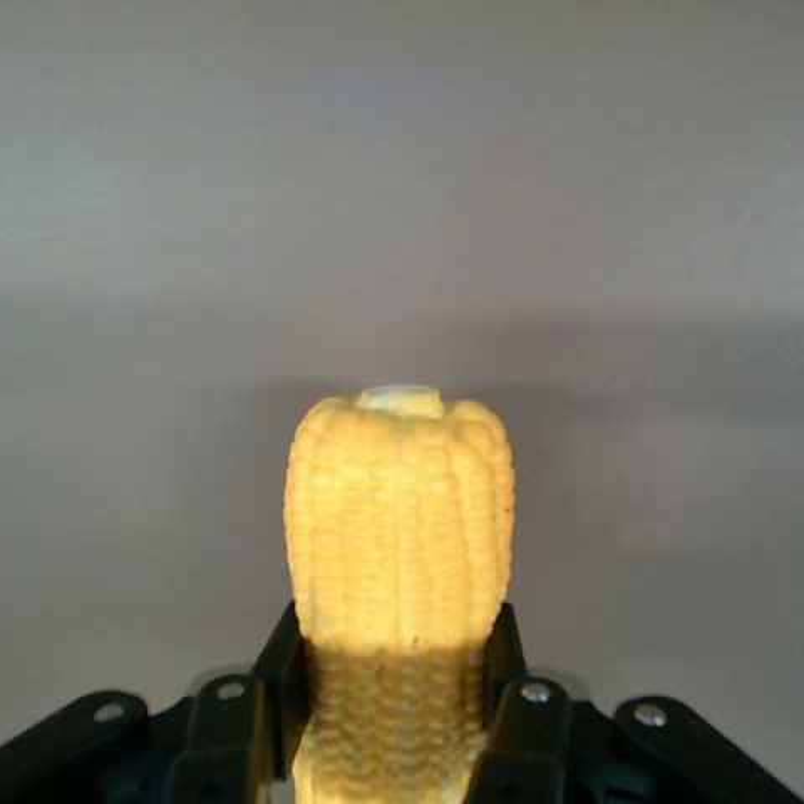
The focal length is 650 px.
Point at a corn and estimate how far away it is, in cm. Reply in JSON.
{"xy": [399, 478], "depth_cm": 12.5}
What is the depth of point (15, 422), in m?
0.212
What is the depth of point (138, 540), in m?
0.220
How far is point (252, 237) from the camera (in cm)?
19.8
